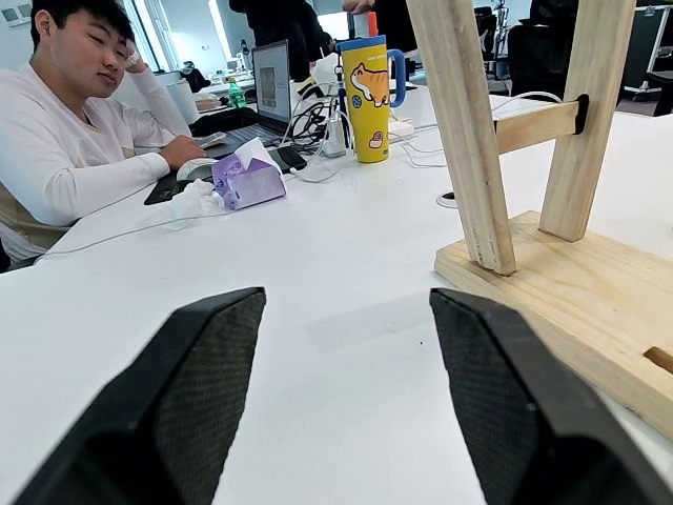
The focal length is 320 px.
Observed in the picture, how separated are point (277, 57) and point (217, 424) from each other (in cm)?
106.9

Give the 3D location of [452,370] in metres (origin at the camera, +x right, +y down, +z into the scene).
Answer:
(0.029, 0.026, 0.086)

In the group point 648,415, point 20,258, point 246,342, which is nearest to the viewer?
point 246,342

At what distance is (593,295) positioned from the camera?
0.777 ft

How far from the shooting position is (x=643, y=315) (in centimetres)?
21.6

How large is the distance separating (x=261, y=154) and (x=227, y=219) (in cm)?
13.4

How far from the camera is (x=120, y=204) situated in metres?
0.67

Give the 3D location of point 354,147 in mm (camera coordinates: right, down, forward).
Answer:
(25, -270, 675)

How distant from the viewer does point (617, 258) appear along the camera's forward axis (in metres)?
0.27

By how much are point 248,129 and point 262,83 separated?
0.15 meters

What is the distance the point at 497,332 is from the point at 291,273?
1.032 ft

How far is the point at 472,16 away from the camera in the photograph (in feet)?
0.59

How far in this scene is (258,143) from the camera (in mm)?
597

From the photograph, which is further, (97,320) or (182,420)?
(97,320)

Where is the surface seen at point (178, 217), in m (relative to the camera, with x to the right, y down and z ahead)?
(-0.281, -0.098, 0.542)

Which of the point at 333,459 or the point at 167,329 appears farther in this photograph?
the point at 333,459

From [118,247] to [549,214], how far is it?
580 mm

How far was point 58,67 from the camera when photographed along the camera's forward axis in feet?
2.29

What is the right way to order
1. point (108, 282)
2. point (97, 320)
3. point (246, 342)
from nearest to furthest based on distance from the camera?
point (246, 342)
point (97, 320)
point (108, 282)

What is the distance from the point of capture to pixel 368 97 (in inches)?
23.44

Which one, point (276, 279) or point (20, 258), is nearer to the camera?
point (276, 279)

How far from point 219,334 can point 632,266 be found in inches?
12.59

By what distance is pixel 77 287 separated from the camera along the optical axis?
0.41 meters
